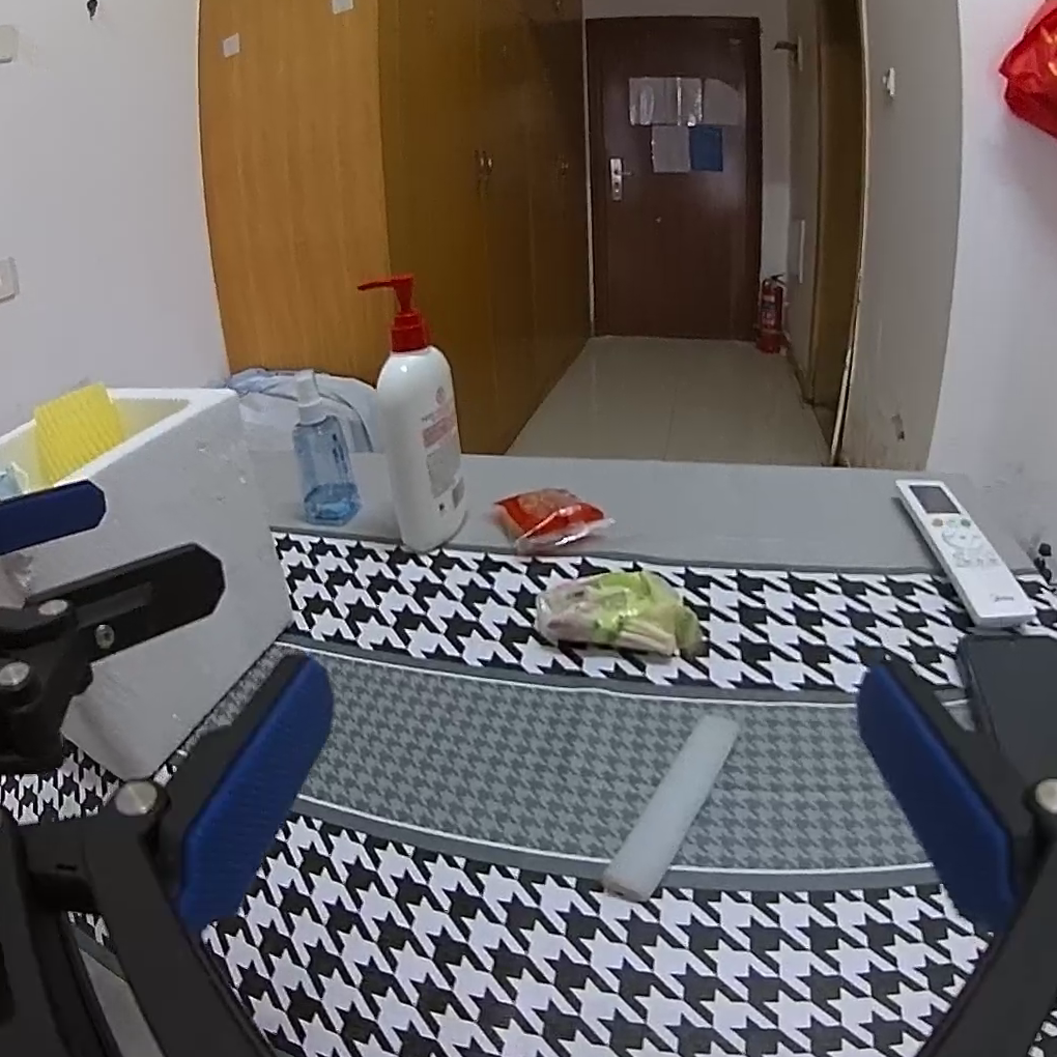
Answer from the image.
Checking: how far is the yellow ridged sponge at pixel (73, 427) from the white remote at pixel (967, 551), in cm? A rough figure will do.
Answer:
62 cm.
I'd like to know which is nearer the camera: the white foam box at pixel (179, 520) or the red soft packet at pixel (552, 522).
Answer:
The white foam box.
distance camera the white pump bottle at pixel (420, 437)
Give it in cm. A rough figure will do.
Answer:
43 cm.
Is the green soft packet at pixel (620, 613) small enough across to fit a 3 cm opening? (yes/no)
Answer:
No.
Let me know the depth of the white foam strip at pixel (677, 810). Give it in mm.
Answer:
251 mm.
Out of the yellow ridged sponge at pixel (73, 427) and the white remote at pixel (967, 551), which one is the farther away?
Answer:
The white remote.
